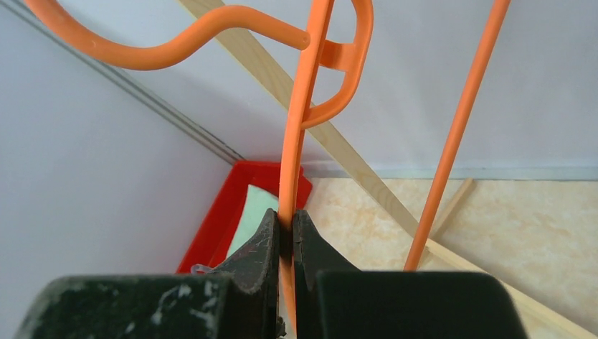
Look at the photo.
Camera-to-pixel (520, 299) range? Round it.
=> Approximately 15 inches
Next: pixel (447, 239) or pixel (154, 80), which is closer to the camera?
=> Pixel (447, 239)
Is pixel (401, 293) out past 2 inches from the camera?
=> No
